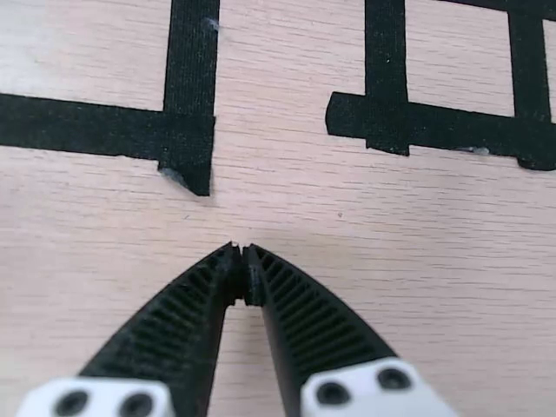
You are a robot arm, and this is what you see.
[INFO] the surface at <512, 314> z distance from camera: 155 millimeters
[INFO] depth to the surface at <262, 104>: 153 millimeters
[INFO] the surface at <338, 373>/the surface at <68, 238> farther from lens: The surface at <68, 238>
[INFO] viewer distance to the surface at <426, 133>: 162 millimeters
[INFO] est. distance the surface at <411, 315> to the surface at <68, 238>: 125 millimeters
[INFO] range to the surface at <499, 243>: 159 millimeters
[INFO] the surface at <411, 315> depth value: 149 millimeters
